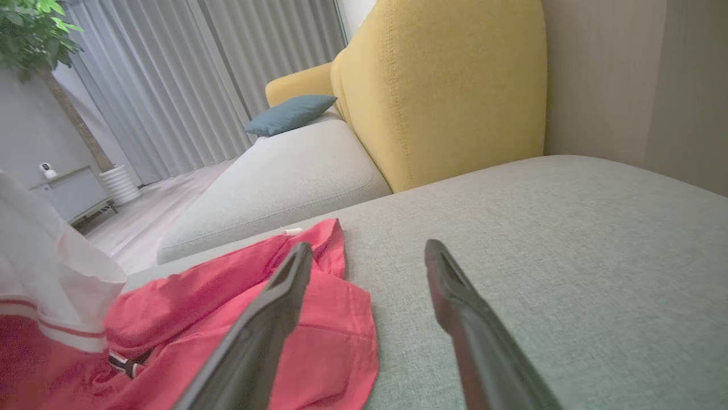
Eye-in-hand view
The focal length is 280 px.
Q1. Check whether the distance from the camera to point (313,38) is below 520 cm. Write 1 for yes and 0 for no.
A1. 1

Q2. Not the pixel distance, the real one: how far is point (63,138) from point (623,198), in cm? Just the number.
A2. 407.5

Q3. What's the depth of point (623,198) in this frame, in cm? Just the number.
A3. 27.8

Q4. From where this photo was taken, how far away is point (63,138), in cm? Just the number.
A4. 261.5

